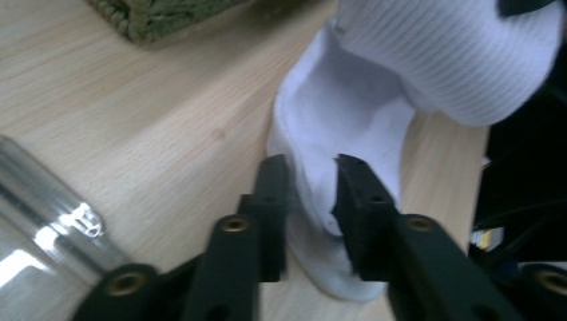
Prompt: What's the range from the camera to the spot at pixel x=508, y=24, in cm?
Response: Around 9.7 centimetres.

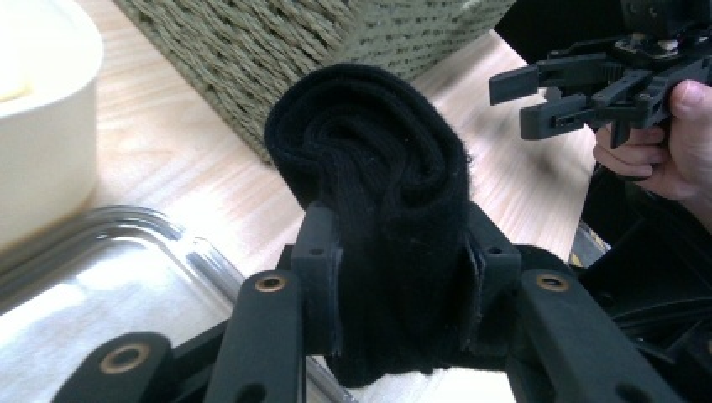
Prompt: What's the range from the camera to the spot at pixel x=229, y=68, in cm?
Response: Around 18.0 centimetres.

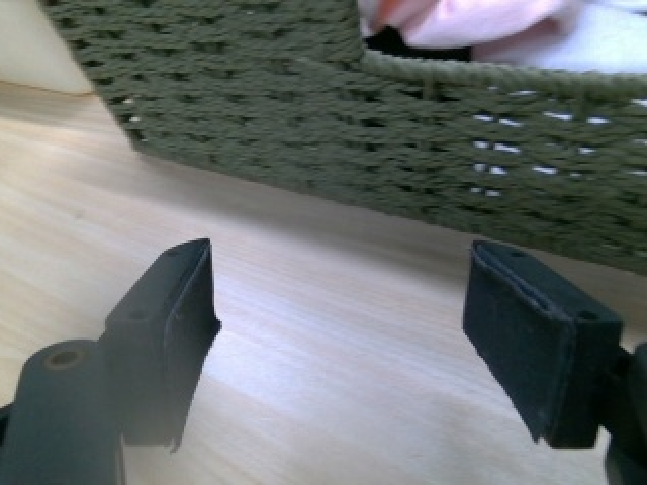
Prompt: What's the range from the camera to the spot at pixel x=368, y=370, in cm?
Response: Around 15.2 centimetres.

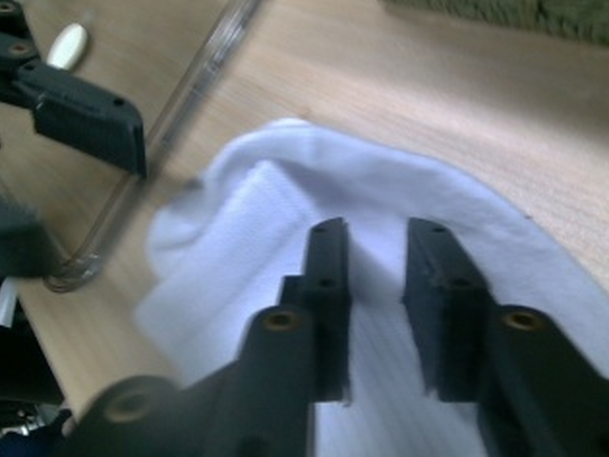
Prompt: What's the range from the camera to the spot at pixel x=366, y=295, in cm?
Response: Around 9.9 centimetres.

